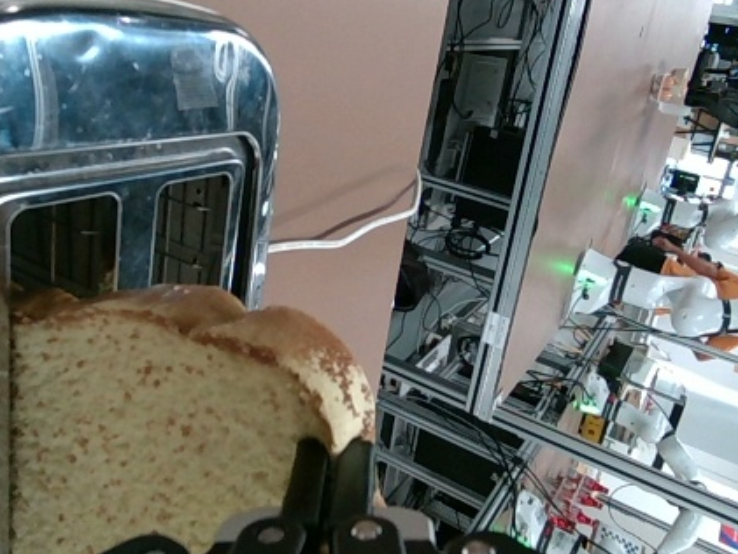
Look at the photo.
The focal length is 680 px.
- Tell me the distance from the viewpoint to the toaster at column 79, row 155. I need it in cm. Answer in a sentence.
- The camera sees the toaster at column 79, row 155 at a depth of 19.1 cm.
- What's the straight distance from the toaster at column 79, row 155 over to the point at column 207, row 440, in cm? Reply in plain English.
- Straight-line distance, the toaster at column 79, row 155 to the point at column 207, row 440: 8.8 cm.
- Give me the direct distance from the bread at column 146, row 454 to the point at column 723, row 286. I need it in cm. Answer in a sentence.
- The distance separating the bread at column 146, row 454 and the point at column 723, row 286 is roughly 222.6 cm.
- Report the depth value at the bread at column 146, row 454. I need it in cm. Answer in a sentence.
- Along the camera's viewing axis, the bread at column 146, row 454 is 18.0 cm out.
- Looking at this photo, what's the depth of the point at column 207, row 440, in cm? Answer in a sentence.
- The depth at the point at column 207, row 440 is 16.9 cm.
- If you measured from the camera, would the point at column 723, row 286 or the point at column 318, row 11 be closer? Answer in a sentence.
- In the comparison between the point at column 723, row 286 and the point at column 318, row 11, the closer to the camera is the point at column 318, row 11.
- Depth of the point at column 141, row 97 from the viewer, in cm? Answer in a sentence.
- The camera is separated from the point at column 141, row 97 by 20.3 cm.
